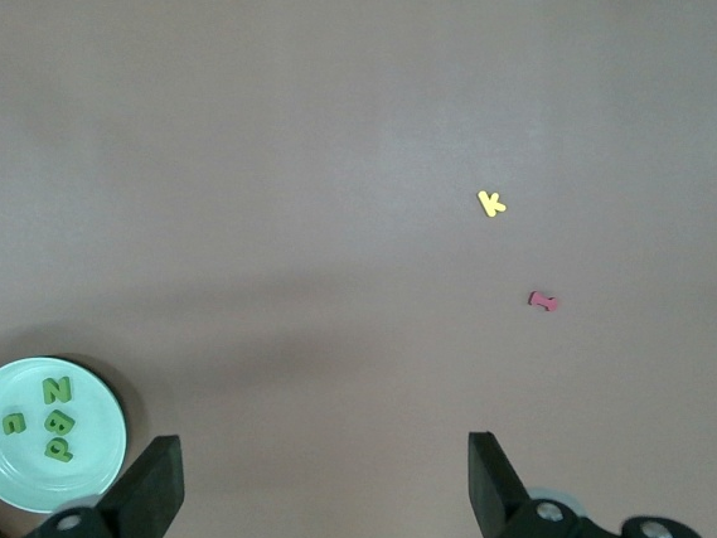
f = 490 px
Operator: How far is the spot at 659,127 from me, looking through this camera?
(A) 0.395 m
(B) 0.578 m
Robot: (B)
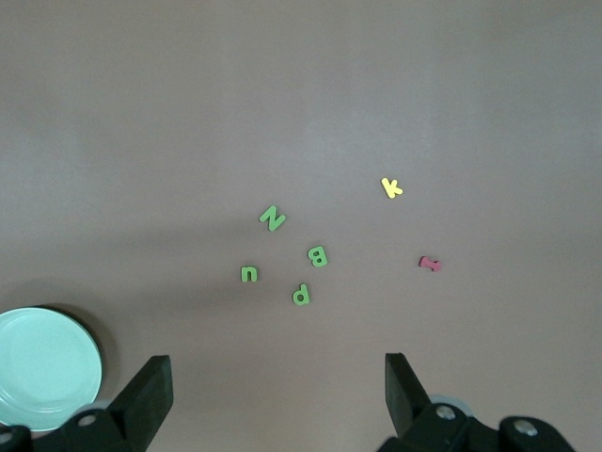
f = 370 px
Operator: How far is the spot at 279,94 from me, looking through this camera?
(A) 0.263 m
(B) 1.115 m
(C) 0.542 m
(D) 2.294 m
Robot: (C)
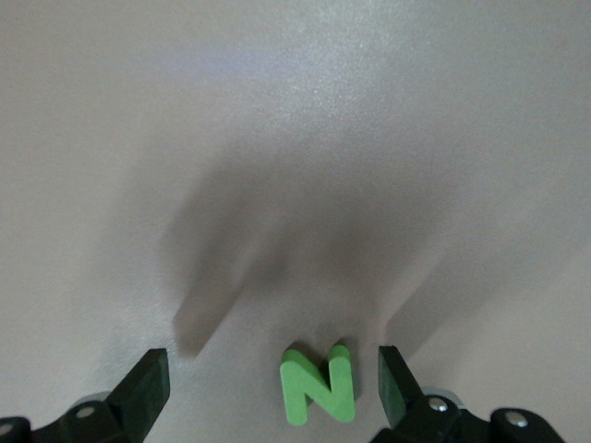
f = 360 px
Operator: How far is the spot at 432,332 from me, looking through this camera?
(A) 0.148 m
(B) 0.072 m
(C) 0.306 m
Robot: (A)
